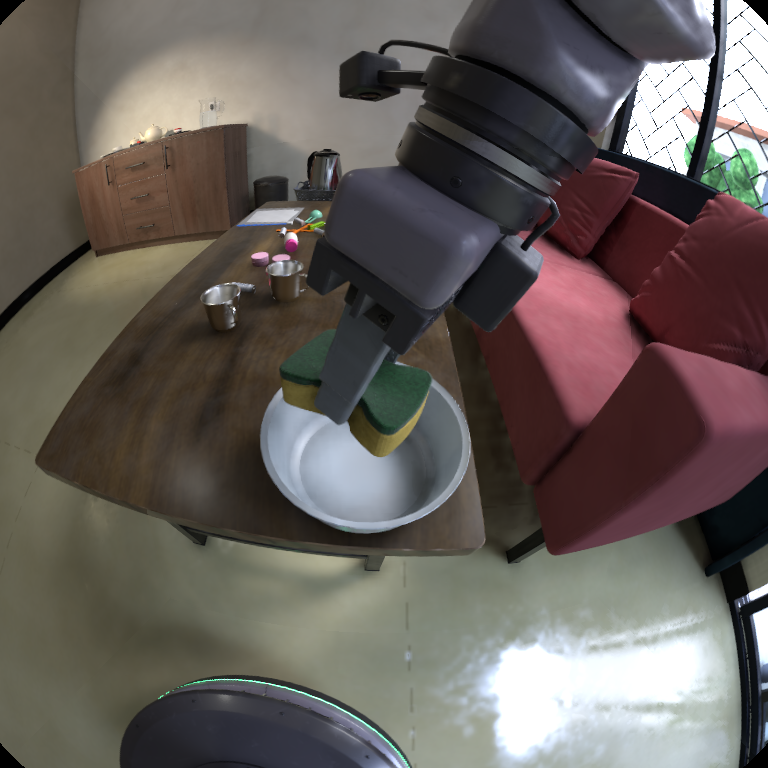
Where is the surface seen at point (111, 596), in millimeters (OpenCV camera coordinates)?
(-637, 497, 421)

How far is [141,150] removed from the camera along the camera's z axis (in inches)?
48.65

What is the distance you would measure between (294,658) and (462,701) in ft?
1.148

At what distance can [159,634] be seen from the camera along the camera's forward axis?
0.403 meters

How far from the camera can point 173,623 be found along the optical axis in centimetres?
43.2

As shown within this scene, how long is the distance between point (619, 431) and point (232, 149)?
2.335 metres

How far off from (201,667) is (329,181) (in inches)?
61.00

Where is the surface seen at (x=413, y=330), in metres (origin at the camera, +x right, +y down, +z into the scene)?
(0.009, -0.017, 0.099)

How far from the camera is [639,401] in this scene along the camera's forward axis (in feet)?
1.026

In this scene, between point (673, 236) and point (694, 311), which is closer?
point (694, 311)

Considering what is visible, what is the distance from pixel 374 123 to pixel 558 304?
1913 mm

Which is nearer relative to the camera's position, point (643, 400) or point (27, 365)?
point (643, 400)

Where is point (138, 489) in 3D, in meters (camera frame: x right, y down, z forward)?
(-0.251, 0.108, 0.243)

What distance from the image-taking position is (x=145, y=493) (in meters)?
0.242

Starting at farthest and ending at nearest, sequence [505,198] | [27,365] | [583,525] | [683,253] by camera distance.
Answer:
[27,365] → [683,253] → [583,525] → [505,198]

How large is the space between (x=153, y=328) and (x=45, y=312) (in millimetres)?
1979

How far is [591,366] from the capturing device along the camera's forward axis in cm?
53.9

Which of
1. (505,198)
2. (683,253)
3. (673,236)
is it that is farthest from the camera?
(673,236)

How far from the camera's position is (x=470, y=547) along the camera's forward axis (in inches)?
9.84

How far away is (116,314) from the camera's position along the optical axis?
1.161 m

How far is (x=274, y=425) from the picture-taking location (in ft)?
0.852

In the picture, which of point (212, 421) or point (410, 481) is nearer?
point (410, 481)

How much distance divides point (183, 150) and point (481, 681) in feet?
8.832
